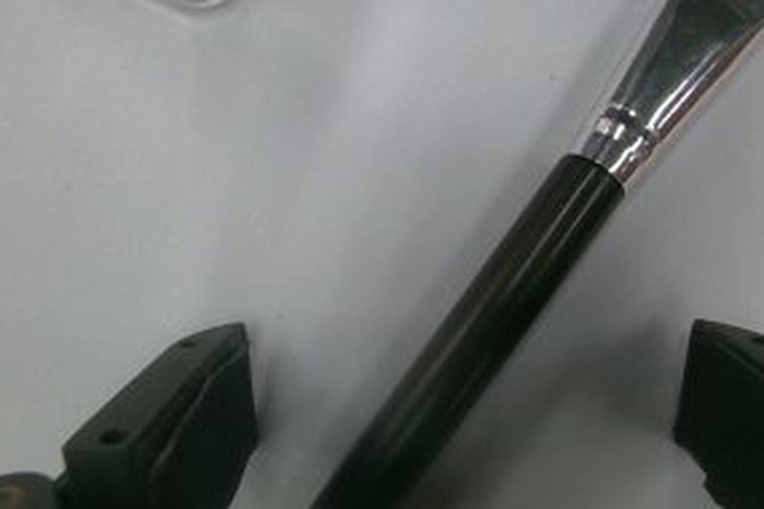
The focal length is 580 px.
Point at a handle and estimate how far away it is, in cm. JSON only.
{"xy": [494, 312], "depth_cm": 9.0}
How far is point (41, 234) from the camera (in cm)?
9.7
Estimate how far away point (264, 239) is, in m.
0.097
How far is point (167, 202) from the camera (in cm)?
9.7
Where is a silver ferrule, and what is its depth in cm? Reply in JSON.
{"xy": [703, 30], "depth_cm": 9.3}
